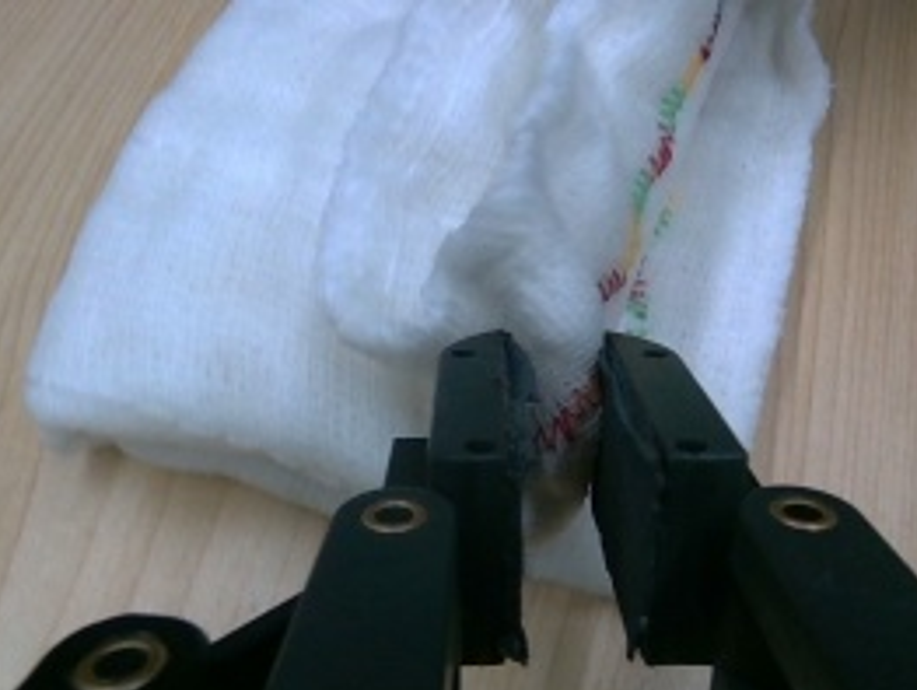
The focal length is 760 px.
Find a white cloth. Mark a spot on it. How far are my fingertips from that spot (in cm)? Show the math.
Where the fingertips would meet: pixel (568, 434), depth ~ 11.2 cm
White cloth: pixel (421, 173), depth ~ 10.0 cm
Ahead = object depth - fingertip depth = 10.0 - 11.2 = -1.2 cm
Right of the fingertips ~ -2.0 cm
Down from the fingertips ~ -3.5 cm
Distance = sqrt(ahead**2 + right**2 + down**2) = sqrt((-1.2)**2 + (-2.0)**2 + (-3.5)**2) = 4.2 cm
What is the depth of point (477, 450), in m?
0.079
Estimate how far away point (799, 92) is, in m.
0.163
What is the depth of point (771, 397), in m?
0.141
